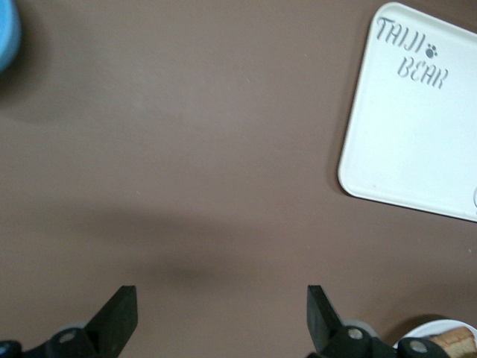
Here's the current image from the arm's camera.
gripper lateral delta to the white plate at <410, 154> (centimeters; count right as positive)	26
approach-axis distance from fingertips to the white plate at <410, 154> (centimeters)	26
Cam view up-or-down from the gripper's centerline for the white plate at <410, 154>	up
